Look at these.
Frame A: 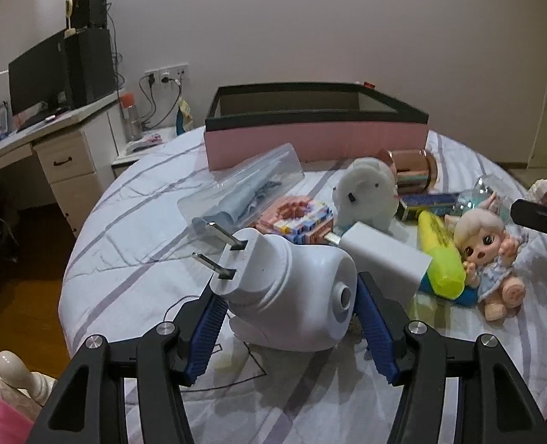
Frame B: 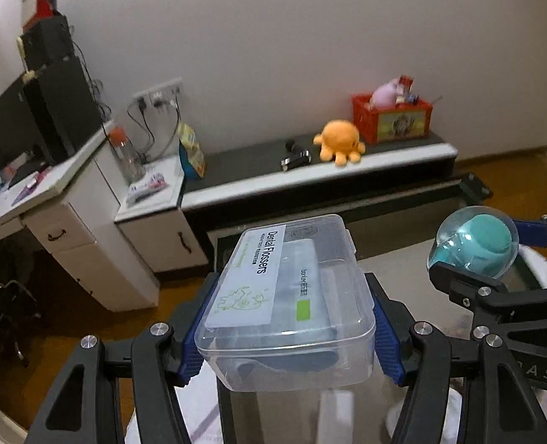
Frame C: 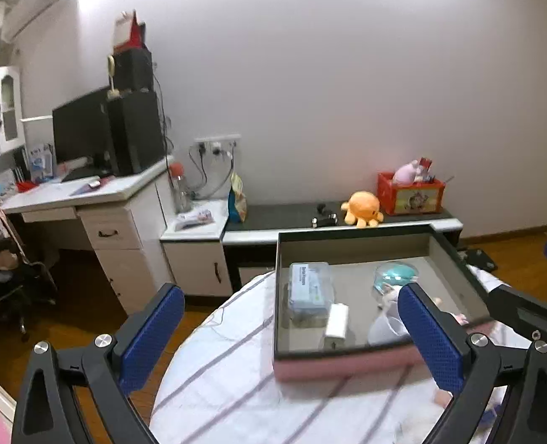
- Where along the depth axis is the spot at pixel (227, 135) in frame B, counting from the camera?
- 44.2 inches
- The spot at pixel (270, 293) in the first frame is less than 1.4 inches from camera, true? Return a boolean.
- false
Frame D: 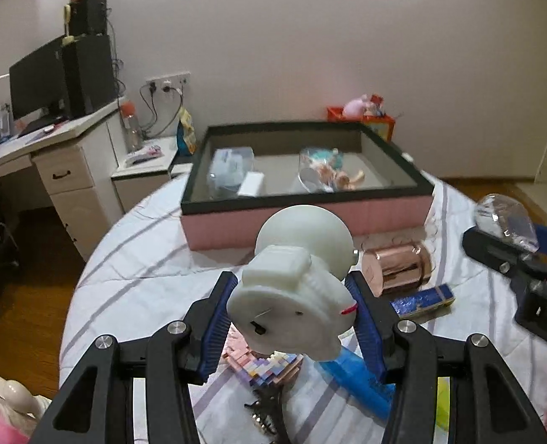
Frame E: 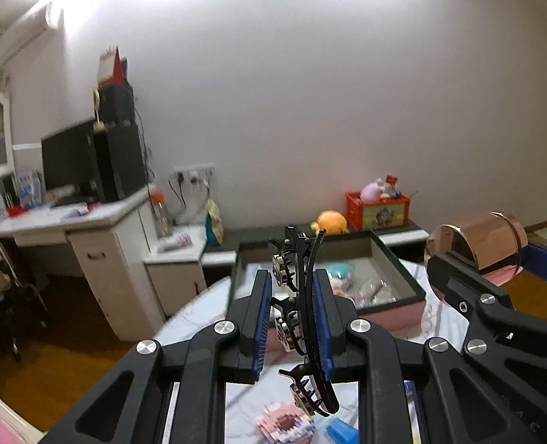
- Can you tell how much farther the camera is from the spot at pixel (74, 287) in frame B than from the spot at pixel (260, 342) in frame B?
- 45.8 inches
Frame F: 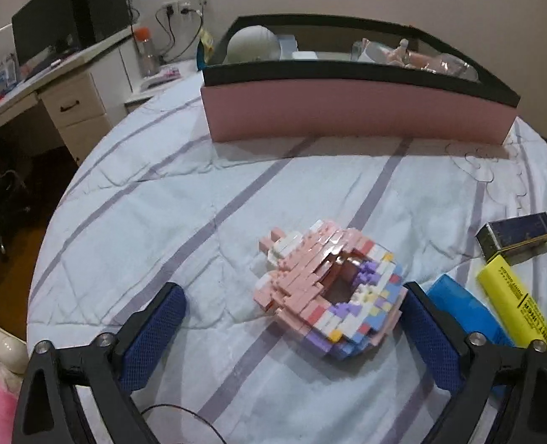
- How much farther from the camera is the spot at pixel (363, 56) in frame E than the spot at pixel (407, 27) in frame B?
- 14.2 inches
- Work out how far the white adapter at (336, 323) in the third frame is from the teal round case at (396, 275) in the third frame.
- 5.0 inches
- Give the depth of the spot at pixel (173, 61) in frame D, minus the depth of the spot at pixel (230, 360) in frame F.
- 37.8 inches
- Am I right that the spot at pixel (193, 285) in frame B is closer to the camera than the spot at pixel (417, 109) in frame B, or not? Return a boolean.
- false
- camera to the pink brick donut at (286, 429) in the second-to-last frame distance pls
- 7.7 inches
